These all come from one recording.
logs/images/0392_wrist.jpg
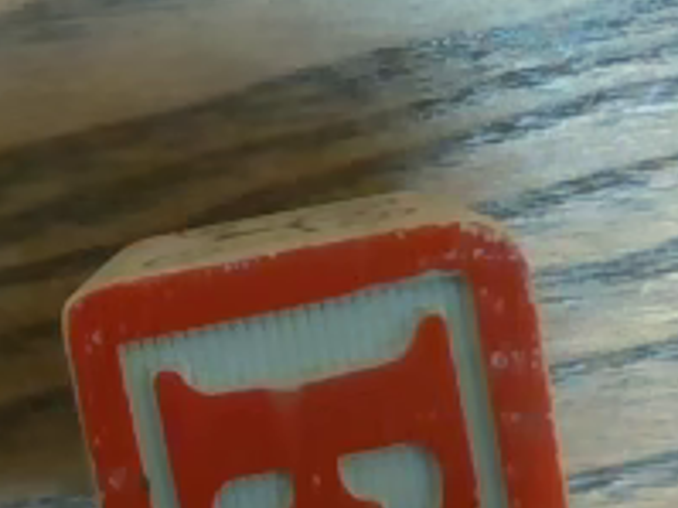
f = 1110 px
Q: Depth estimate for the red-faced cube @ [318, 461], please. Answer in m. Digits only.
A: 0.071
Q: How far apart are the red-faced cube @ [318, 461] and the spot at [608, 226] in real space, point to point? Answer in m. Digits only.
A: 0.043
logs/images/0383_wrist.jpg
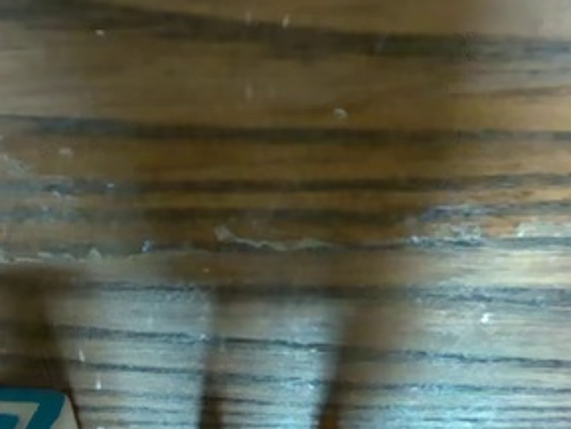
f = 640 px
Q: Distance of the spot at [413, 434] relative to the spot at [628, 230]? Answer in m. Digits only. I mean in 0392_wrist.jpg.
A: 0.040
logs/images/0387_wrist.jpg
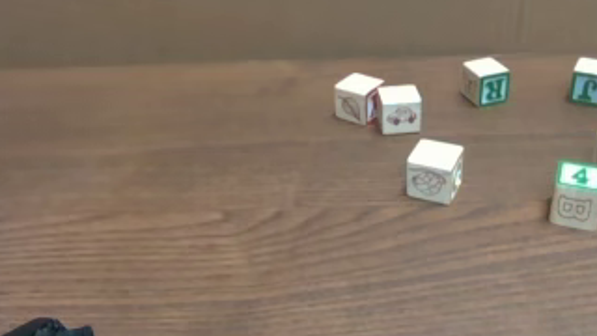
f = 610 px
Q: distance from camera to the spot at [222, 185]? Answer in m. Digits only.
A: 0.435
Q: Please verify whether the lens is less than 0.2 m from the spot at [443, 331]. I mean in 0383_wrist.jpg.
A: yes
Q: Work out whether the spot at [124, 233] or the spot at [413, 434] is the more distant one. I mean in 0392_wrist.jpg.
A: spot at [124, 233]
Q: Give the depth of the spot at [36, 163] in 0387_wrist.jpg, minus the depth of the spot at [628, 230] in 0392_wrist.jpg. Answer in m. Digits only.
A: 0.382
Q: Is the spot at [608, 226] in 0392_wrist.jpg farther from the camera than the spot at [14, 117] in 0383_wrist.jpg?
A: yes
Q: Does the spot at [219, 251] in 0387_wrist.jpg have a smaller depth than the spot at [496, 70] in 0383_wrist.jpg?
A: no
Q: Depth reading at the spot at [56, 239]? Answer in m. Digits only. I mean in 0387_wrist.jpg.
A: 0.400
